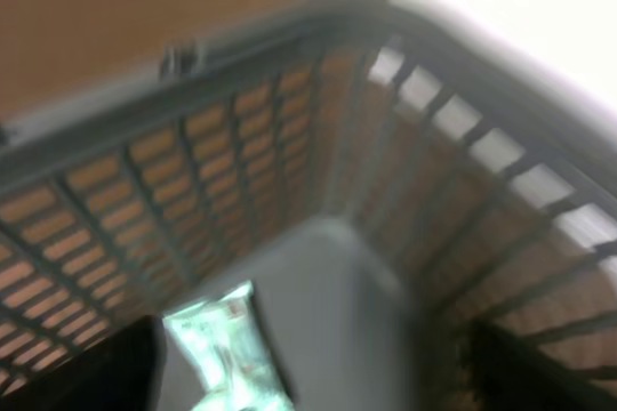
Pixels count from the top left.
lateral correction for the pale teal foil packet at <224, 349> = Left
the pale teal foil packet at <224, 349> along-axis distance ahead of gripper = 186mm
